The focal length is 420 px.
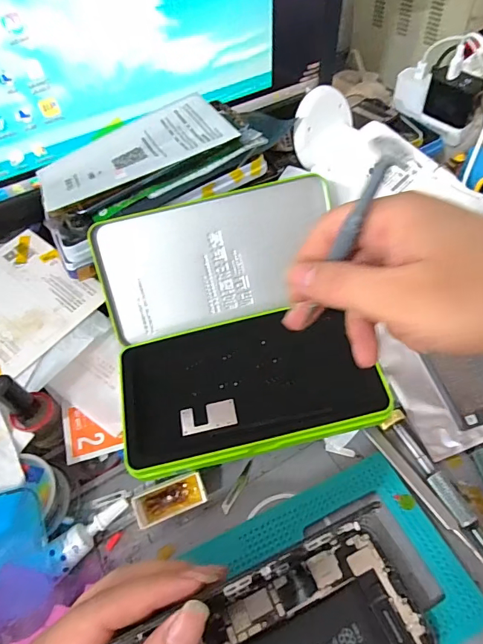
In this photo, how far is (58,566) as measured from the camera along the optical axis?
0.272 metres

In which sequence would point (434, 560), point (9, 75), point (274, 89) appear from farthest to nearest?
point (274, 89)
point (9, 75)
point (434, 560)

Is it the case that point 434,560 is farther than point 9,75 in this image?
No

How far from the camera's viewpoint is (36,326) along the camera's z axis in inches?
13.76

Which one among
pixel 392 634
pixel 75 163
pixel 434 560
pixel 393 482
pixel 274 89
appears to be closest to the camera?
pixel 392 634

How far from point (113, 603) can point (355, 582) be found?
0.142 metres

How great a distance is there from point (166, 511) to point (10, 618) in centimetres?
10.8

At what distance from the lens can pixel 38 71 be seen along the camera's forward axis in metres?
0.330

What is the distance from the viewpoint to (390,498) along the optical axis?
11.19 inches

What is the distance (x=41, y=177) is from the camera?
38.2 cm

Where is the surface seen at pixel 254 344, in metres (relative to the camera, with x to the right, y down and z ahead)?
(0.010, 0.018, 0.335)

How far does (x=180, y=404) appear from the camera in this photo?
0.314 metres

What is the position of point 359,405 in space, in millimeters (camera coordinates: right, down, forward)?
(82, 58, 295)

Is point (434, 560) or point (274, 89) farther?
point (274, 89)

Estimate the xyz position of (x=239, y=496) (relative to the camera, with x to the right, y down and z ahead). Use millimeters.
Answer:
(-1, 123, 299)

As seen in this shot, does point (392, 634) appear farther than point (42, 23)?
No

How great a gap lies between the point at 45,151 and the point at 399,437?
0.376 m

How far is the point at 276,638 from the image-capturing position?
241mm

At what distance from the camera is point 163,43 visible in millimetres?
358

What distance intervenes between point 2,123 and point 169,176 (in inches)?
5.43

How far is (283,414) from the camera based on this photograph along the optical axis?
30.3cm

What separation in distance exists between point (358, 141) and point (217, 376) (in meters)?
0.253

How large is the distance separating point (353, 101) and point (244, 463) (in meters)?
0.413
